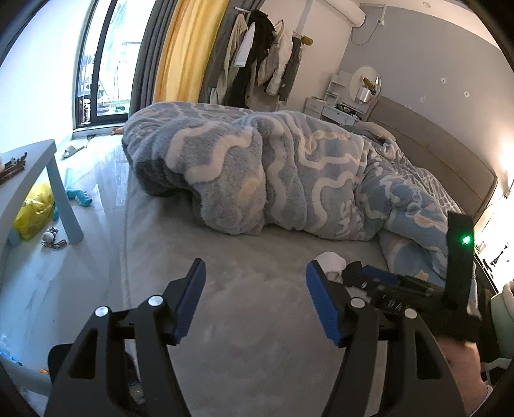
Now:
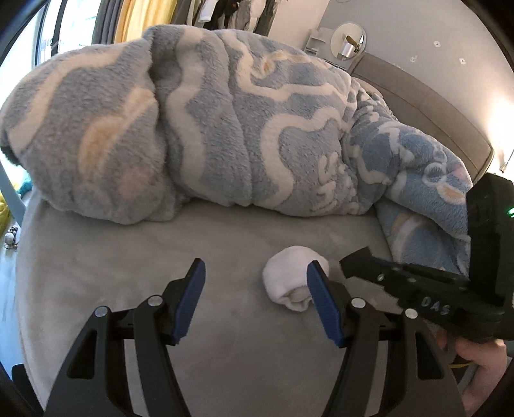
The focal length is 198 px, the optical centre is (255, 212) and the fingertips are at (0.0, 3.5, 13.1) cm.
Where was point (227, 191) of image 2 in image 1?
[294, 221]
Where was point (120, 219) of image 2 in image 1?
[235, 230]
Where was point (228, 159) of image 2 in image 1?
[298, 203]
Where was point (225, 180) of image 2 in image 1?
[295, 214]
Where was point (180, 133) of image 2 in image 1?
[275, 188]
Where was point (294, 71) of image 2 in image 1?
[327, 147]
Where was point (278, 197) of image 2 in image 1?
[317, 226]
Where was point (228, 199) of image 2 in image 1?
[293, 225]
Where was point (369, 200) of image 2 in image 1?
[373, 230]
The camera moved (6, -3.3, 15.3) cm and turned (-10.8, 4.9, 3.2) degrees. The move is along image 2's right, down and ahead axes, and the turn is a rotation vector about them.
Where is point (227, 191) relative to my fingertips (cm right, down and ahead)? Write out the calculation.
In image 1: (294, 221)
Lens distortion: small
With the camera's turn undone = (294, 221) rotated by (10.8, -4.9, -3.2) degrees = (276, 182)
Parallax in x = 276 - 227 = 49 px
Pixels from centre = 276 - 255 = 21 px
Depth = (focal length × move right - pixels from centre × move ahead) / parallax = (198 × 6 - 21 × 15.3) / 49 = (1188 - 321.3) / 49 = 866.7 / 49 = 17.7 cm
Right of the camera = (x - centre x) × depth / focal length = (227 - 255) × 17.7 / 198 = -2.5 cm
Down from the camera = (y - centre y) × depth / focal length = (191 - 212) × 17.7 / 198 = -1.9 cm
Offset = (right, down, depth) - fingertips = (-2.5, -1.9, 17.7) - (0.0, 3.5, 13.1) = (-2.5, -5.4, 4.6) cm
Would closing now pinch that exact spot? no
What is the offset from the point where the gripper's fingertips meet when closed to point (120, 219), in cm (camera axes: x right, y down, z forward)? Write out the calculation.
In image 1: (235, 230)
Lens distortion: too large to triangulate
Depth by eye ≈ 14.0 cm
Right of the camera ≈ -11.4 cm
Down from the camera ≈ 0.6 cm
Offset = (right, down, depth) - fingertips = (-11.4, 0.6, 14.0) - (0.0, 3.5, 13.1) = (-11.4, -2.9, 0.9) cm
Would closing now pinch that exact spot? no
